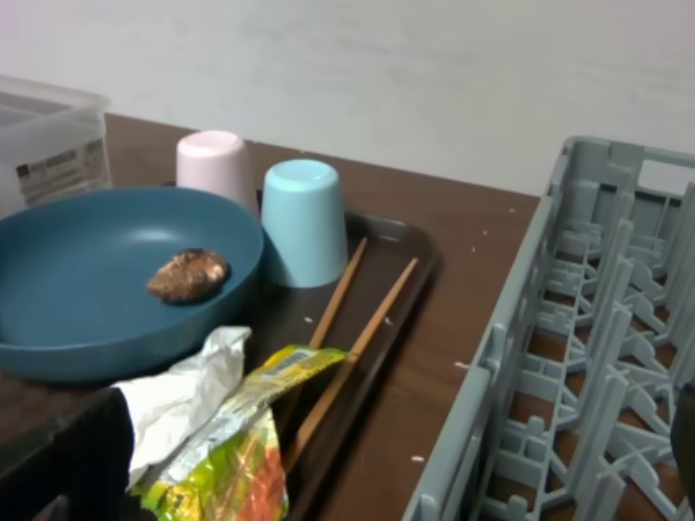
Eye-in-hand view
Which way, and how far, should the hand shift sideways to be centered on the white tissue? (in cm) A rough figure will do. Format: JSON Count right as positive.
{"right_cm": -12}
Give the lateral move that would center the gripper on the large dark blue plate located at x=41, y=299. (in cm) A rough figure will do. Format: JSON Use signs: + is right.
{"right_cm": -26}
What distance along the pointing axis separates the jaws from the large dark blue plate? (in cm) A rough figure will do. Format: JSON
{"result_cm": 25}
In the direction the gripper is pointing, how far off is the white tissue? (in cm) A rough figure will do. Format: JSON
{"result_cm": 14}
